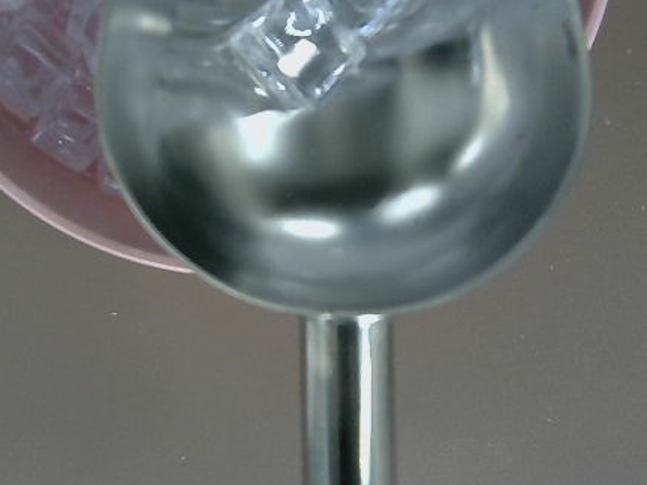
### What's the z-distance of the spot at <119, 291> from the camera in cm? Use a full sentence.
Seen from the camera, the spot at <119, 291> lies at a depth of 27.0 cm.

### What's the distance from my viewpoint to the spot at <15, 469> in cm? Use a full sentence.
The spot at <15, 469> lies at roughly 26.7 cm from the camera.

### Quick one: depth of the spot at <265, 87> in cm? Use a full sentence.
The camera is separated from the spot at <265, 87> by 13.1 cm.

